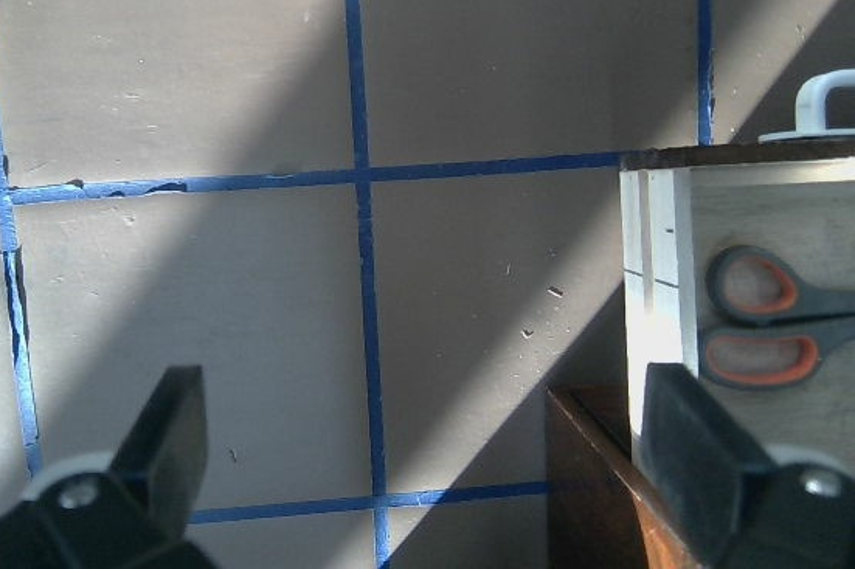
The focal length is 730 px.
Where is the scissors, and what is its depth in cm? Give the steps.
Location: (795, 321)
Edges: (772, 386), (784, 263)
Span in the image = sqrt((784 - 772)^2 + (386 - 263)^2) = 124 px
Physical span: about 6.8 cm
Depth = focal length * physical span / span in the image = 730 * 6.8 / 124 = 40.0 cm
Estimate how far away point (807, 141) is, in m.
0.327
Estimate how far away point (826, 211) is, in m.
0.395
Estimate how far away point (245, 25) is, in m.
0.472
